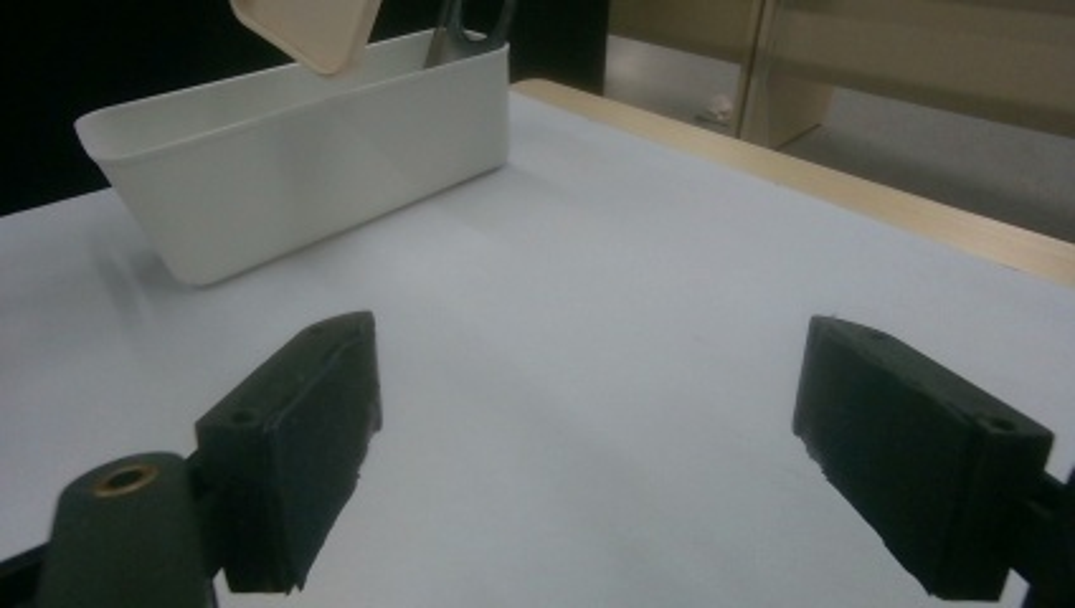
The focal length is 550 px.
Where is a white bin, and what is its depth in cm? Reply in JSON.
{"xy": [252, 160], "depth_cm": 32.5}
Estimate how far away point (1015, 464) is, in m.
0.063
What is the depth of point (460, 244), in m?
0.376
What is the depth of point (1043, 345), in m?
0.275
